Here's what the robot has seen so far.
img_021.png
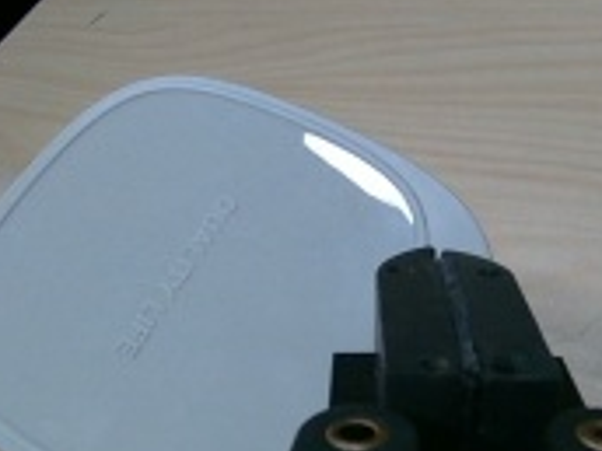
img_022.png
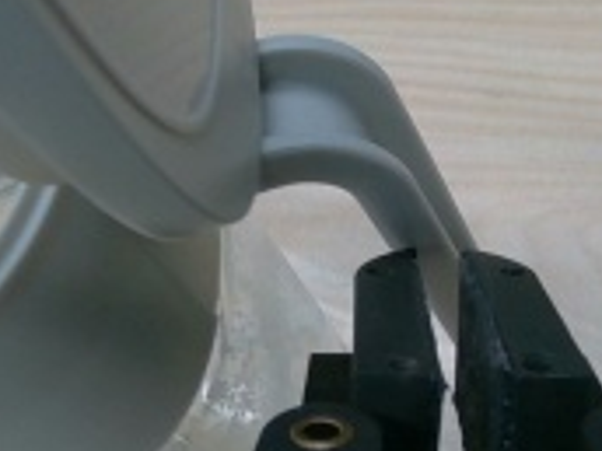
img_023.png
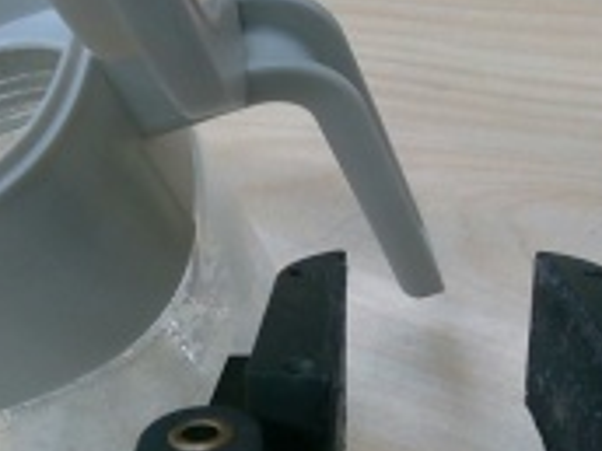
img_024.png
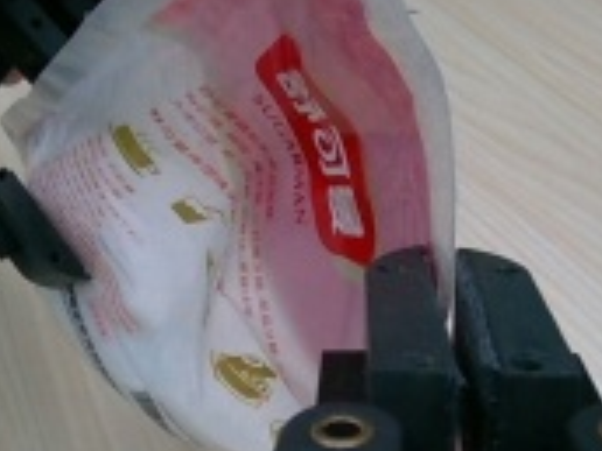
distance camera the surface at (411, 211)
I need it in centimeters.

~11.7 centimetres

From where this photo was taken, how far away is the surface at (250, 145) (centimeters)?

~16.3 centimetres

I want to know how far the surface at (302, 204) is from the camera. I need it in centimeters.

~15.5 centimetres

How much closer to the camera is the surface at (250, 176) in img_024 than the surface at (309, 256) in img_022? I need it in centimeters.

3.5 centimetres

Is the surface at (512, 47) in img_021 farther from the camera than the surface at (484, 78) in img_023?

yes

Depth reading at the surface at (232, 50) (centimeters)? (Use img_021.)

~44.4 centimetres

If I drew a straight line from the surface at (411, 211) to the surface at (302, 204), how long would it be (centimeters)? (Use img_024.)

~4.1 centimetres

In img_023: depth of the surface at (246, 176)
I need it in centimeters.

~23.5 centimetres

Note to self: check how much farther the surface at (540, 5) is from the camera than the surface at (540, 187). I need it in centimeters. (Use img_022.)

~4.0 centimetres

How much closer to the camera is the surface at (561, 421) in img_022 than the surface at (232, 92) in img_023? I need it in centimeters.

3.7 centimetres

